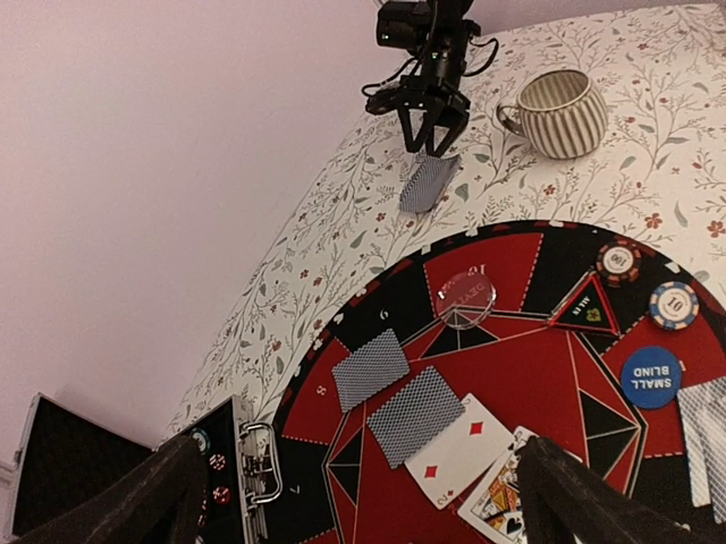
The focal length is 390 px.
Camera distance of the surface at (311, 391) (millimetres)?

Maybe 425 mm.

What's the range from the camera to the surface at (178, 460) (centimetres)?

Approximately 8.1 cm.

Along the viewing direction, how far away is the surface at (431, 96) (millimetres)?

I'd estimate 440 mm.

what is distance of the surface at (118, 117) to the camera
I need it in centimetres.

Looks like 47.6 cm.

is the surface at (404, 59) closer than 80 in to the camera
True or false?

True.

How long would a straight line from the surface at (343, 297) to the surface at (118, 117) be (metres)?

My estimate is 0.433 m.

